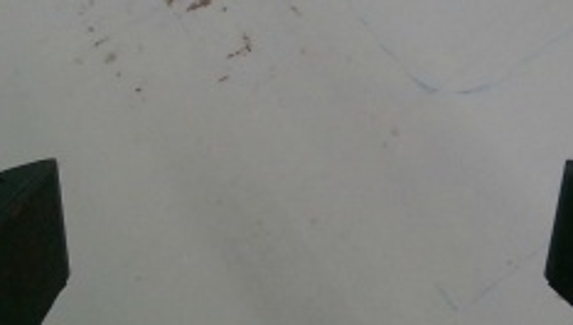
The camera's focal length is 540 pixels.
From the camera, how far is the surface at column 77, row 104?

25.2 cm.

From this vantage point, how far off is the surface at column 193, row 67?

26.0 cm.

What distance is the surface at column 134, row 77 from the camera at?

25.7 cm.

Looking at this photo, what's the depth of the surface at column 522, row 247?

24.7 cm.

